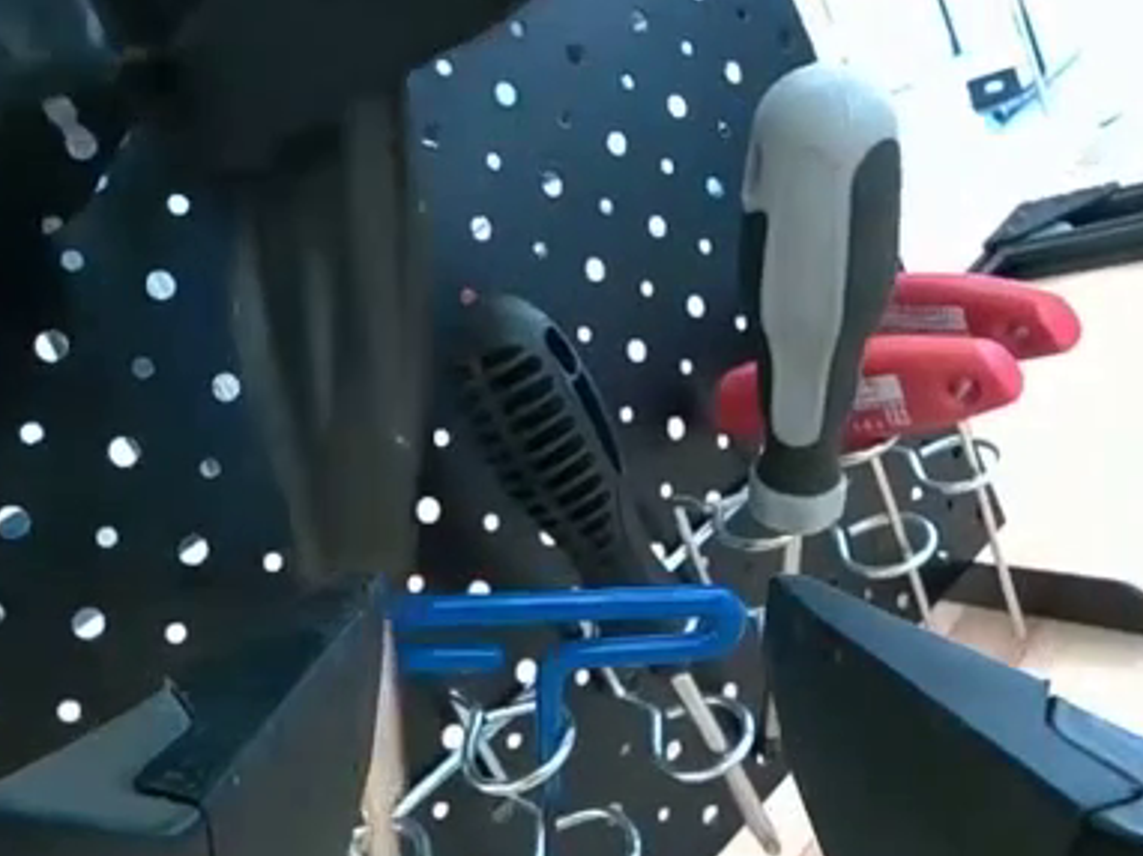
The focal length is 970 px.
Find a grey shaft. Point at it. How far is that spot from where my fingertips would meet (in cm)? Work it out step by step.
Where the fingertips would meet: pixel (581, 618), depth ≈ 11.0 cm
Grey shaft: pixel (824, 145), depth ≈ 17.3 cm
Ahead = object depth − fingertip depth = 17.3 − 11.0 = 6.3 cm
Right of the fingertips ≈ 4.9 cm
Down from the fingertips ≈ -7.3 cm
Total distance = √(ahead² + right² + down²) = √(6.3² + 4.9² + (-7.3)²) = 10.8 cm
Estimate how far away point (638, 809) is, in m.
0.265
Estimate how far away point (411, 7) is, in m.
0.104
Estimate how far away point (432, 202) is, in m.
0.228
